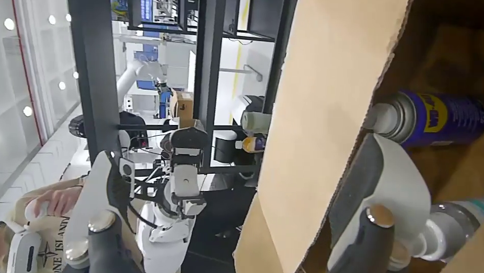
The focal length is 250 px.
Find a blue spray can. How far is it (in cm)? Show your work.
Pixel: (441, 117)
Edge pixels: (428, 145), (432, 93)
Span in pixels = √((432 − 428)² + (145 − 93)²) = 52 px
True span ≈ 4.2 cm
Depth = focal length × true span ÷ span in pixels = 250 × 4.2 ÷ 52 = 20.2 cm
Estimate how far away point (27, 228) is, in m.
0.743
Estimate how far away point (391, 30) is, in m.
0.114
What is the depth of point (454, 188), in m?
0.224
